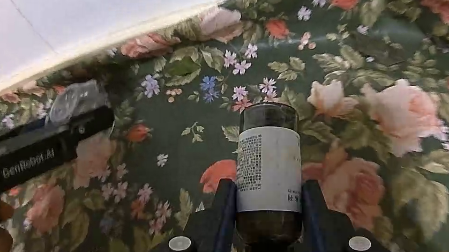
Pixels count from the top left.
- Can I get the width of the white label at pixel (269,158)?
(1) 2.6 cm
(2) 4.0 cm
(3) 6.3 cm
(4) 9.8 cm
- (1)
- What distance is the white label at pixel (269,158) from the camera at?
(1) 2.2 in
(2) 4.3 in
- (2)
